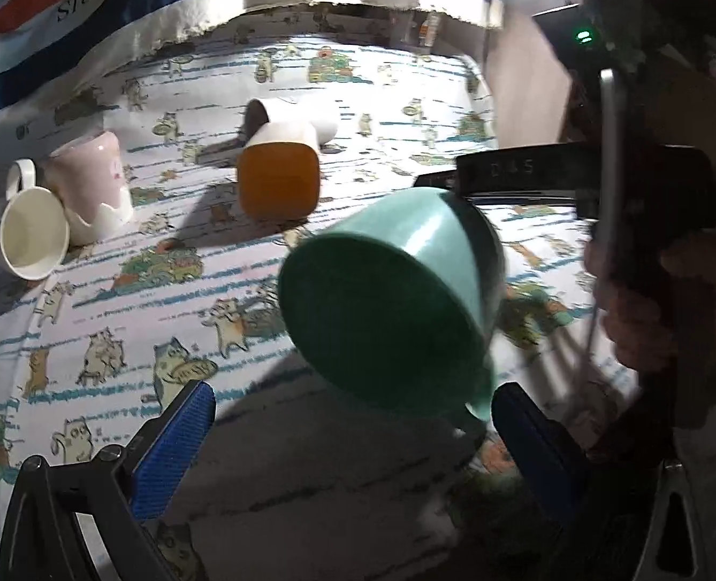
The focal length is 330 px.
The distance between the lens and the spot at pixel (283, 345) is 17.8 centimetres.
Between the spot at pixel (599, 105) and the spot at pixel (482, 140), the one lying at greater depth is the spot at pixel (482, 140).
Between the spot at pixel (279, 400) and the spot at pixel (327, 131), the one that lies farther from the camera is the spot at pixel (327, 131).
